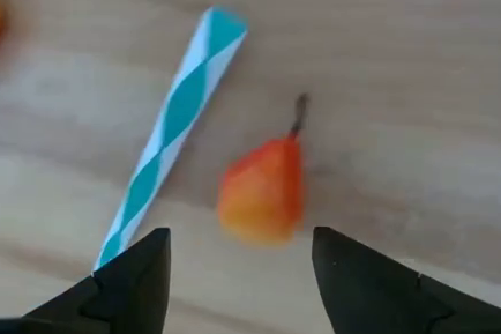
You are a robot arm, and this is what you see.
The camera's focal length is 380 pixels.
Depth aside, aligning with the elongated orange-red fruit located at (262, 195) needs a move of 7 millimeters to the right and 11 millimeters up.
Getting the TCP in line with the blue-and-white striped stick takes 5 millimeters to the left and 58 millimeters up.
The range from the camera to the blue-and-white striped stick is 117 millimeters.
